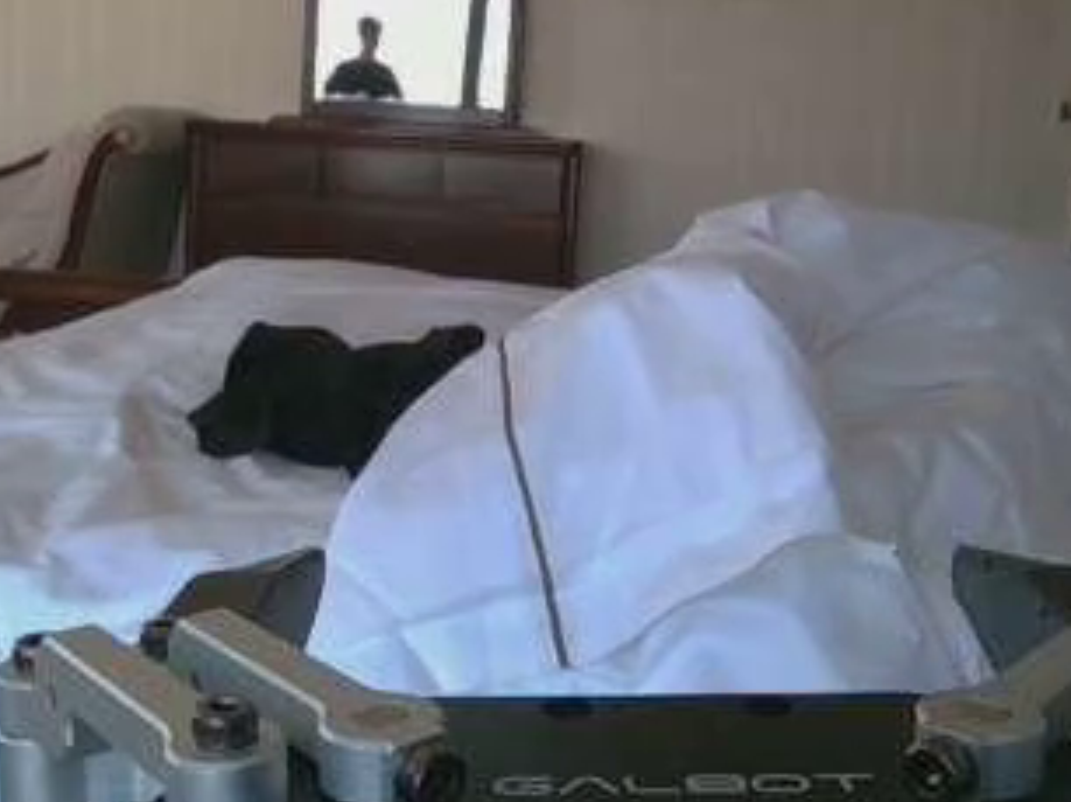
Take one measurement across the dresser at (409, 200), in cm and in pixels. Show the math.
True span ≈ 111.6 cm
Edge pixels: (188, 190), (576, 209)
Span in the image = sqrt((576 - 188)^2 + (209 - 190)^2) = 388 px
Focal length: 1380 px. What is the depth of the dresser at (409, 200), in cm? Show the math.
Distance from the camera = focal length * true span / span in the image = 1380 * 111.6 / 388 = 396.9 cm
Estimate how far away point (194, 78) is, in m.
4.411
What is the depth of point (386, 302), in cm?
200.3
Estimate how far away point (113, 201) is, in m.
3.845
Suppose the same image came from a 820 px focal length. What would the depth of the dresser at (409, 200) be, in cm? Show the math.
Distance from the camera = focal length * true span / span in the image = 820 * 111.6 / 388 = 235.9 cm
